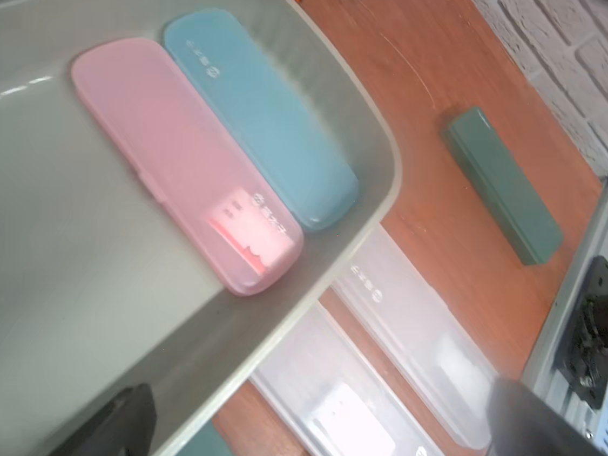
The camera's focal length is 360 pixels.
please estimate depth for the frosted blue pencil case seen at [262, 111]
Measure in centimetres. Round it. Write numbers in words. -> thirty-three centimetres
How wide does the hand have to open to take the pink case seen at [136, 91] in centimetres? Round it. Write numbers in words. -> seven centimetres
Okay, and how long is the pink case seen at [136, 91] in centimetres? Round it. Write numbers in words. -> twenty-two centimetres
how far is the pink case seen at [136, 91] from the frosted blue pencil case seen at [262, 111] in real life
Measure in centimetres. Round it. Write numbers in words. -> ten centimetres
